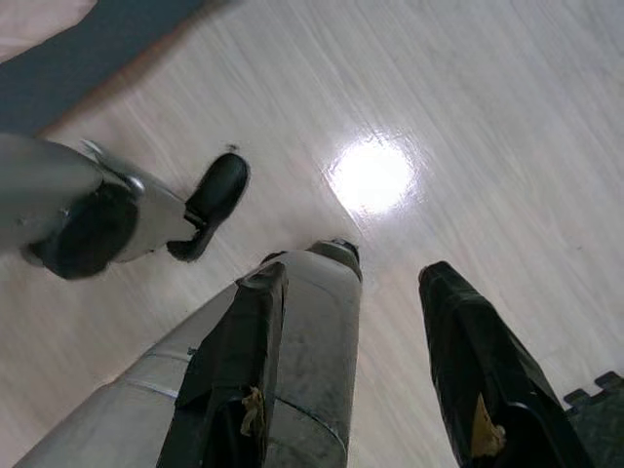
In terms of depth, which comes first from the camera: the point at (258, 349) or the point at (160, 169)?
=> point at (258, 349)
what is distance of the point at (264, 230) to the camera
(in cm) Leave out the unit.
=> 66
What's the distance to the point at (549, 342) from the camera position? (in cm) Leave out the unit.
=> 64
